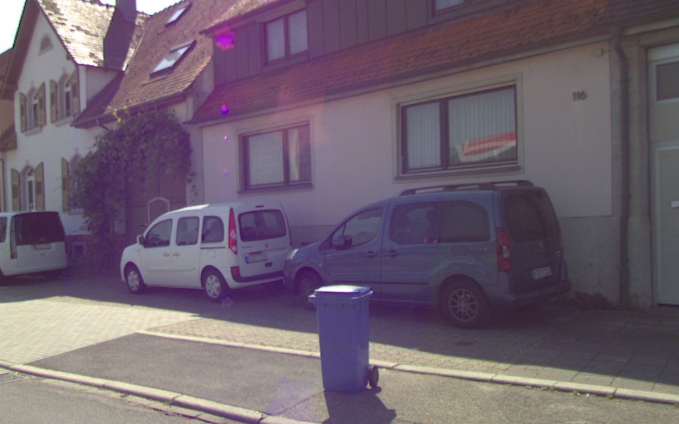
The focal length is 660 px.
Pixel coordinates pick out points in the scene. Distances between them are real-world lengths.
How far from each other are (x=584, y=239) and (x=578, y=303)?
896 millimetres

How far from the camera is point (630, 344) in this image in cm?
750

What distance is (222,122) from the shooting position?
15411mm

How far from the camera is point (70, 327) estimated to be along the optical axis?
9.29 meters

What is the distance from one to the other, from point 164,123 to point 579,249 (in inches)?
409

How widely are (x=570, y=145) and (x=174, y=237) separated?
7.01m

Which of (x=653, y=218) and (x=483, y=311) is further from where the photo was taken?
(x=653, y=218)

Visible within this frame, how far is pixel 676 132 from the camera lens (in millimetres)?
10000

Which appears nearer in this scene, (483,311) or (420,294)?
(483,311)

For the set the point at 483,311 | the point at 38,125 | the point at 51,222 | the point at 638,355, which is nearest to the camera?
the point at 638,355

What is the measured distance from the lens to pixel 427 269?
9.25 meters

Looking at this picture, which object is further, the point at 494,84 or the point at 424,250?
the point at 494,84

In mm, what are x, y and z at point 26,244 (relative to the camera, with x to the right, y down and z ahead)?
(-8330, 829, 16360)

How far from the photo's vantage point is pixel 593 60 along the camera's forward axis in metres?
10.3

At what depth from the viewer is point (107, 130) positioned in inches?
728

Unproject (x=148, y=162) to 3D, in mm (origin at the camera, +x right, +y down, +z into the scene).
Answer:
(-4786, -1228, 16009)

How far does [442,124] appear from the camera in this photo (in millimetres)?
11908

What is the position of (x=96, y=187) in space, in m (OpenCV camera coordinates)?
(-7.06, -0.72, 18.28)

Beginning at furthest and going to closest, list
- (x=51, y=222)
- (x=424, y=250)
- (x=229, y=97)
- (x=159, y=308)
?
(x=51, y=222) → (x=229, y=97) → (x=159, y=308) → (x=424, y=250)

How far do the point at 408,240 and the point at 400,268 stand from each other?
416 mm

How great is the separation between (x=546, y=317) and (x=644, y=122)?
3.03m

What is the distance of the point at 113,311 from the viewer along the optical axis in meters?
10.7

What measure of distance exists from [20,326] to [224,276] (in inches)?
146
